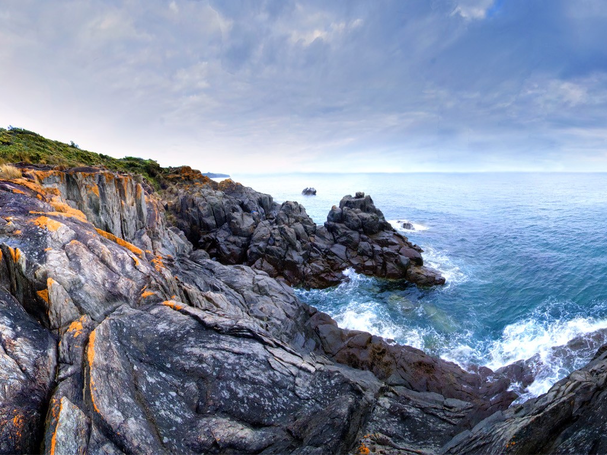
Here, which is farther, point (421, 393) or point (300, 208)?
point (300, 208)

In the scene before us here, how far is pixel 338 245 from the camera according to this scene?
4338 cm

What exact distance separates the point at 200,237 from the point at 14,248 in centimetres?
3436

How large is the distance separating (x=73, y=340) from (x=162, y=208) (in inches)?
1264

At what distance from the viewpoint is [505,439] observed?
10.8m

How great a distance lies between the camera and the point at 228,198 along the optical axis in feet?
177

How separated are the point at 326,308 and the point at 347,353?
10227 mm

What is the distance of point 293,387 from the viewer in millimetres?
13064

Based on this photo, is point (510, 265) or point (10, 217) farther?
point (510, 265)

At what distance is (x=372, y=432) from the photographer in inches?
507

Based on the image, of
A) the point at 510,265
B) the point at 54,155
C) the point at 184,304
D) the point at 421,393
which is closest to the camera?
the point at 184,304

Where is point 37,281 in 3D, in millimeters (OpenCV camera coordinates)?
(-7973, 1698, 13504)

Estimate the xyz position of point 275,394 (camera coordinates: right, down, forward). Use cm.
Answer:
(-65, 558, 1265)

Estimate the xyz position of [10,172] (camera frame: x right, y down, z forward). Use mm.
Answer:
(-15213, -3011, 23709)

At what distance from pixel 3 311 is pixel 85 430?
15.3 ft

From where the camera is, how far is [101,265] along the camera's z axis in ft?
49.7

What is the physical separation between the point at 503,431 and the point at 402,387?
7295mm

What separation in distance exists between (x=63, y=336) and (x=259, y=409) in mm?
5991

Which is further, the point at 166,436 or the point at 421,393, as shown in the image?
the point at 421,393

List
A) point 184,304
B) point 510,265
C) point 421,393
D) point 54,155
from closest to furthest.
point 184,304 → point 421,393 → point 510,265 → point 54,155

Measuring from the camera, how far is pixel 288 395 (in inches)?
503

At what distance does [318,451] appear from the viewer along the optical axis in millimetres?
11293

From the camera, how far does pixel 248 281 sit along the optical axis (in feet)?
89.3
